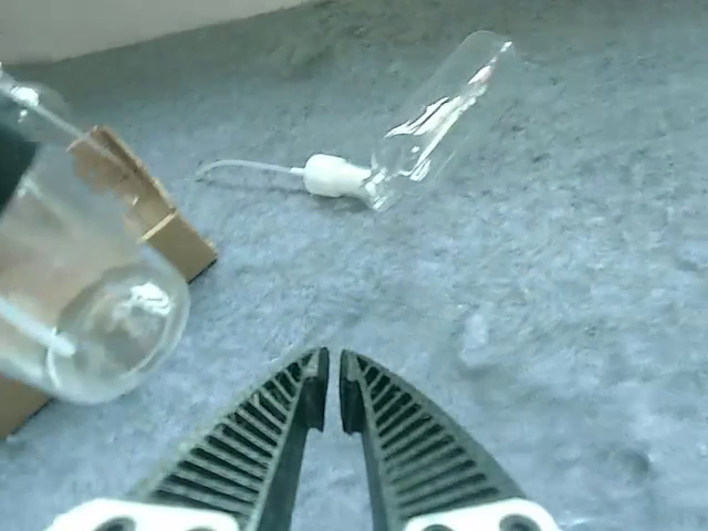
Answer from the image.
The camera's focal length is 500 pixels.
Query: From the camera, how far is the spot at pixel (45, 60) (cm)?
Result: 57.9 cm from the camera.
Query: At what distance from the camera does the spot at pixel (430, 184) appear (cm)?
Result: The depth is 26.6 cm.
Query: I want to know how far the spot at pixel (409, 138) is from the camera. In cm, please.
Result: It's 29.2 cm away.
